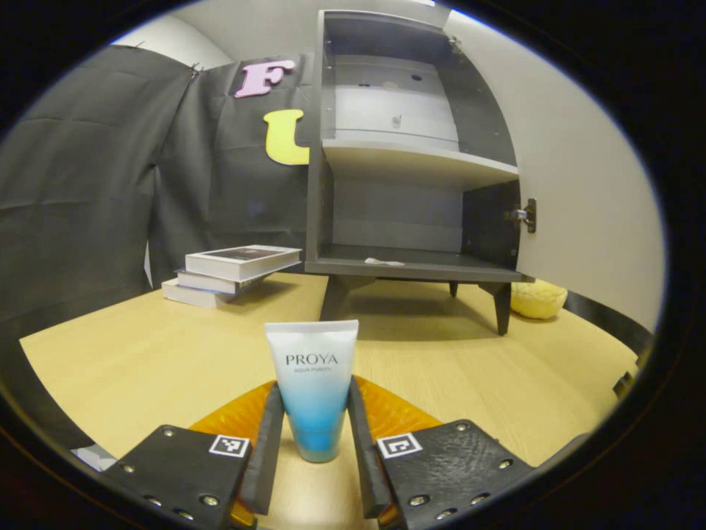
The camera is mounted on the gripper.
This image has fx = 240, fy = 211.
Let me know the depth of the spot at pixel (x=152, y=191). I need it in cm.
Estimated at 71.9 centimetres.
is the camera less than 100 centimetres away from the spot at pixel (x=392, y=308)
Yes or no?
Yes.
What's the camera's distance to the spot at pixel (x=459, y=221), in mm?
Close to 631 millimetres.
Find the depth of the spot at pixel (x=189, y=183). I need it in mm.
It's about 793 millimetres away.
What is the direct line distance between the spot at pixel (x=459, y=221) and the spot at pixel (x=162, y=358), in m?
Estimated: 0.774 metres.
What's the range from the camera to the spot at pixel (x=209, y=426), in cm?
That's 6.8 centimetres.
